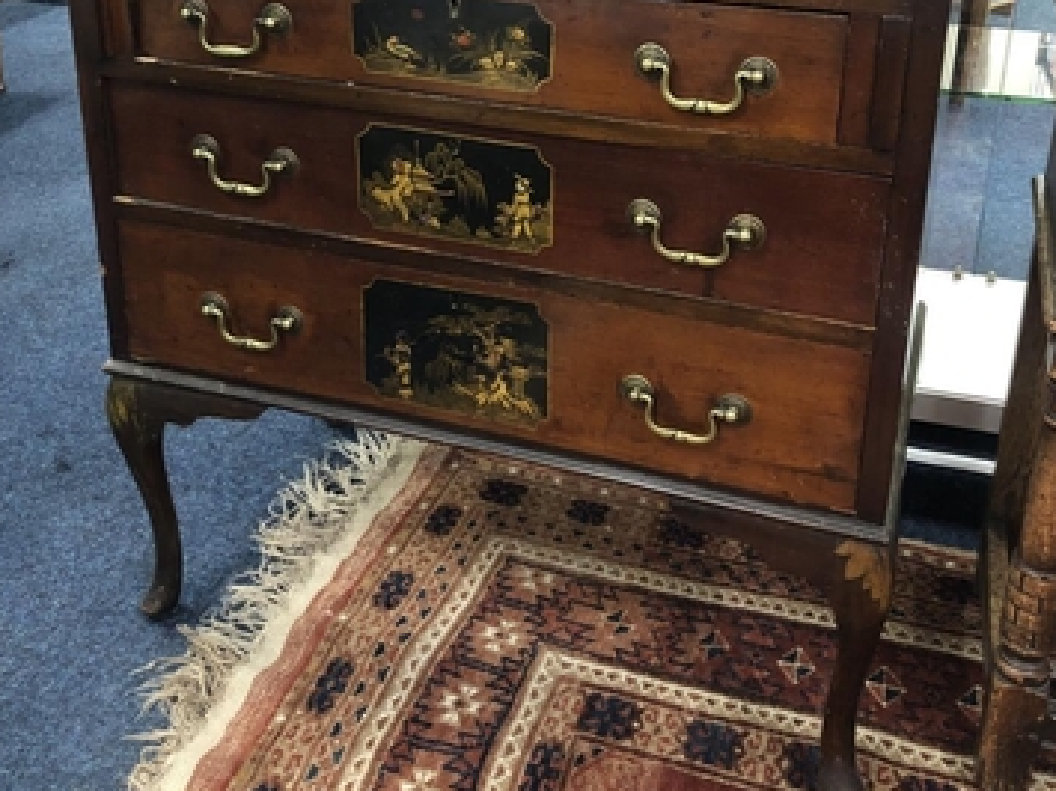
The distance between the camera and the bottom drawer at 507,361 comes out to 1.6 meters.
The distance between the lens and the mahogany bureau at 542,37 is 1.5 meters.
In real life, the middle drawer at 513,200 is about 0.7 meters long.
